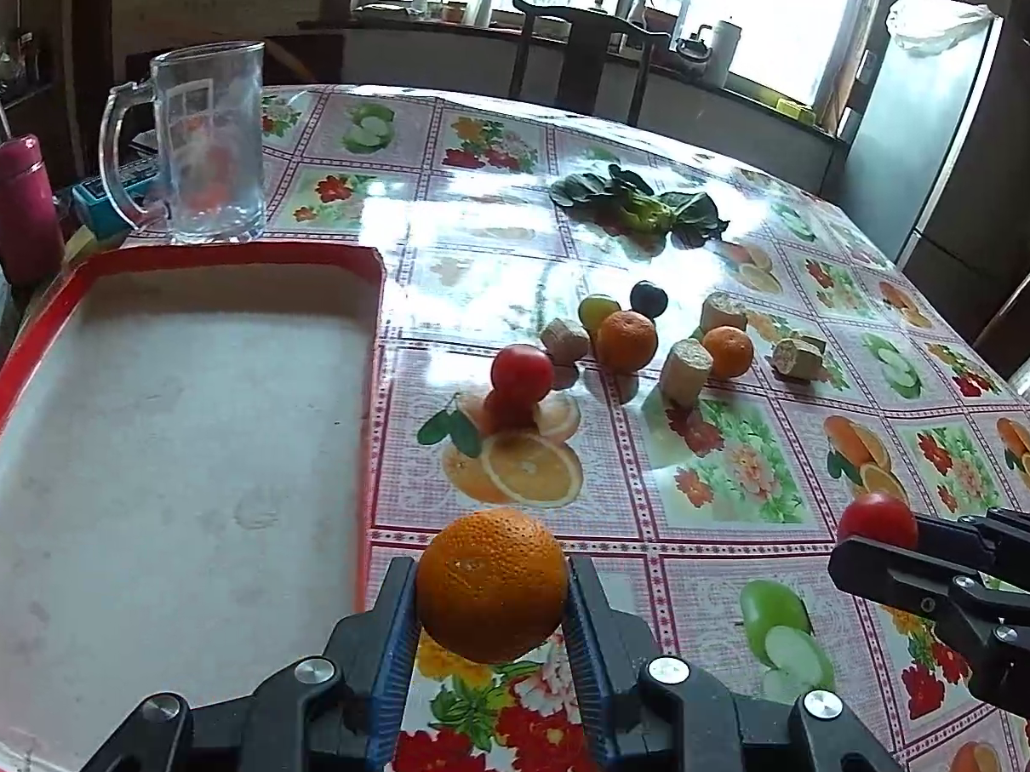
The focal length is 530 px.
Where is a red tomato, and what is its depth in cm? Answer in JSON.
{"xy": [881, 517], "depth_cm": 13.6}
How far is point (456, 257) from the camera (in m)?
0.361
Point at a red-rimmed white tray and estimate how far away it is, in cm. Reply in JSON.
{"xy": [143, 517], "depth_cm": 18.5}
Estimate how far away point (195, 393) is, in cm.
23.5
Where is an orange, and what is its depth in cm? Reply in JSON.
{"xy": [494, 574], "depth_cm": 10.3}
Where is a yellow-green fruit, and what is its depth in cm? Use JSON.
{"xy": [597, 309], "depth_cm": 31.0}
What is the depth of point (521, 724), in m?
0.163
